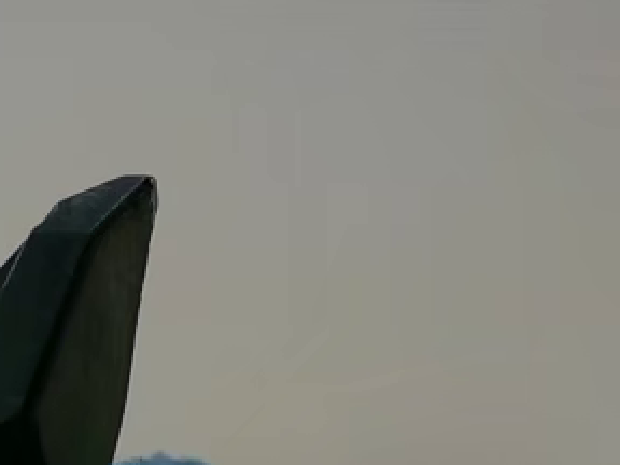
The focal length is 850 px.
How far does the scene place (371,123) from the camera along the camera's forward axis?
0.344m

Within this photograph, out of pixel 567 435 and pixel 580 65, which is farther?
pixel 580 65

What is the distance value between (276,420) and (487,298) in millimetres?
75

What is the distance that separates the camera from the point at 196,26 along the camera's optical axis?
43.1 cm

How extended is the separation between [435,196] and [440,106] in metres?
0.059

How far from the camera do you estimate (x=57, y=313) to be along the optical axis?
0.087 m

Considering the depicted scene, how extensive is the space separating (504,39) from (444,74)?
0.130 feet

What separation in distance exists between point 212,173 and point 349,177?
0.056 meters

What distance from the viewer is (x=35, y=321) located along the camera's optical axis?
0.086m

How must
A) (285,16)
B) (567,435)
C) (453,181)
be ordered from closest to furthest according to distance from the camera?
(567,435)
(453,181)
(285,16)

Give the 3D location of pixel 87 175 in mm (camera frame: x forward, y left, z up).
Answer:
(343, 89, 23)

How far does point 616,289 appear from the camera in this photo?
0.257m

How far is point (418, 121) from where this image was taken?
33.9 centimetres

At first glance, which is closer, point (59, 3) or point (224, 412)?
point (224, 412)

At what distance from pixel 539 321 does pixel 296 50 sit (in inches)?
7.85

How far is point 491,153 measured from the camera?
31.7 centimetres

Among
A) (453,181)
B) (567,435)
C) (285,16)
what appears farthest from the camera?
(285,16)

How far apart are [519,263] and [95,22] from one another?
0.280m

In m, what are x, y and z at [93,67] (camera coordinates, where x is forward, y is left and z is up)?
(0.410, 0.105, 0.081)

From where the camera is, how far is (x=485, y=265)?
272 mm

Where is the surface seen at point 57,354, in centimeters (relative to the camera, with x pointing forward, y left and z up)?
(8.4, 2.4, -1.2)

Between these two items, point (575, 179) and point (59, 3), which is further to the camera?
point (59, 3)

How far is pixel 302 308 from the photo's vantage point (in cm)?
27.0
